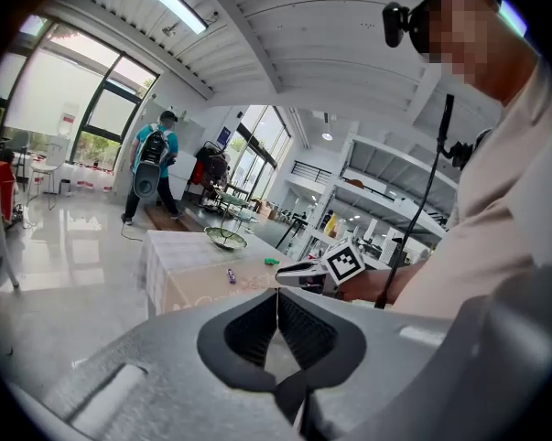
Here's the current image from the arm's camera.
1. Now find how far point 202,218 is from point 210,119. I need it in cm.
~250.6 cm
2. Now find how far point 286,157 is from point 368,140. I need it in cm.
~614.6 cm
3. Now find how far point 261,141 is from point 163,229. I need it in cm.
~481.9 cm
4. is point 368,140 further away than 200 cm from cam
no
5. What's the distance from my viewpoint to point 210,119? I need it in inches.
~110.6 in
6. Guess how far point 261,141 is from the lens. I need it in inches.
~200.6 in
